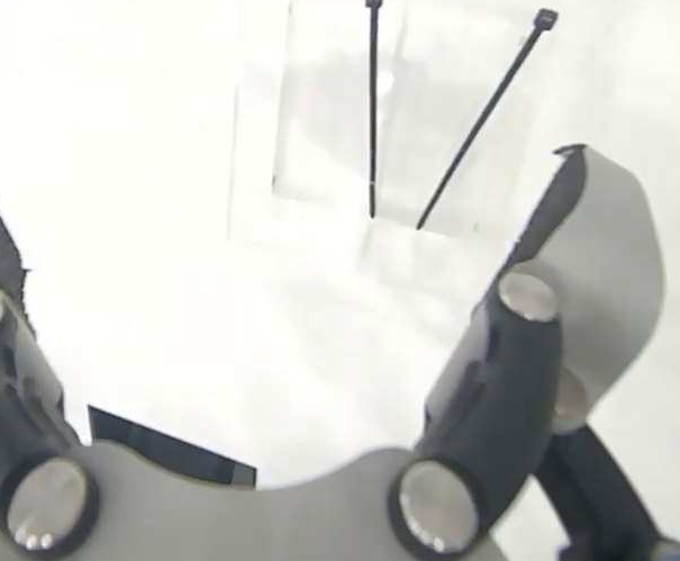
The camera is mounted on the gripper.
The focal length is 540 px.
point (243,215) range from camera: 234 mm
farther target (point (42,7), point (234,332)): point (234,332)
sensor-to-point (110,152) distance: 233 mm
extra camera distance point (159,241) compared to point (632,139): 72 mm
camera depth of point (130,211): 248 mm
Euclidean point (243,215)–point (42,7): 140 mm
